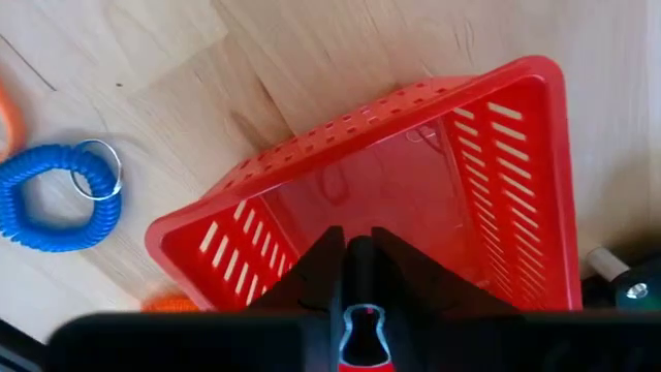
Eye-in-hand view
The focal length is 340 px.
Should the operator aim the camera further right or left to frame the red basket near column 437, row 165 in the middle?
right
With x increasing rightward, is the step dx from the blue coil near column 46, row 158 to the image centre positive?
yes
